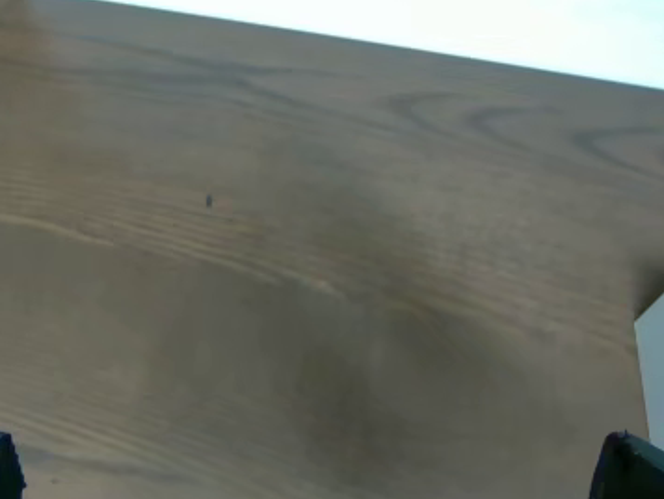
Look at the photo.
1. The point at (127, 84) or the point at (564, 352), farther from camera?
The point at (127, 84)
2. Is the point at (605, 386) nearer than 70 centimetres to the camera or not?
Yep
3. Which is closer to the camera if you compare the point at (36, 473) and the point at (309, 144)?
The point at (36, 473)
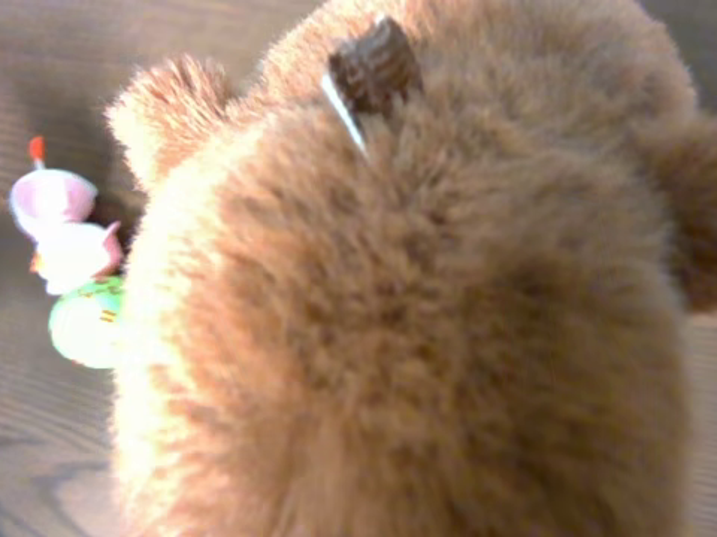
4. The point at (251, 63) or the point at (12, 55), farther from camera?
The point at (12, 55)
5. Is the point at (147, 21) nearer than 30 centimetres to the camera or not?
Nope
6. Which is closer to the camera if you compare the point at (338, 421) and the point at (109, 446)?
The point at (338, 421)
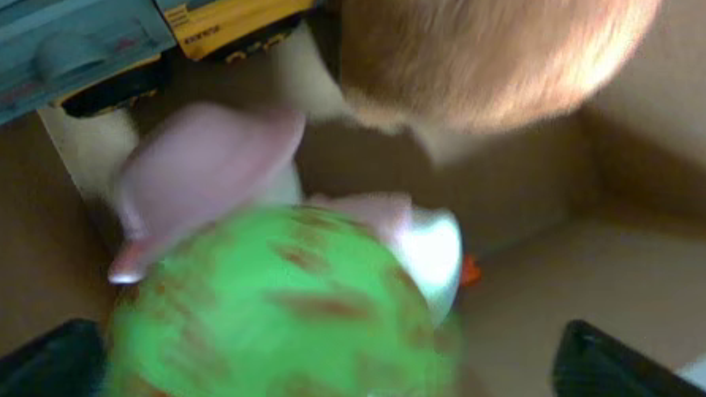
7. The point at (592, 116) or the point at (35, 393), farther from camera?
The point at (592, 116)
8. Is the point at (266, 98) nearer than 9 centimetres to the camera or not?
Nope
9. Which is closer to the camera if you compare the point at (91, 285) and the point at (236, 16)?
The point at (236, 16)
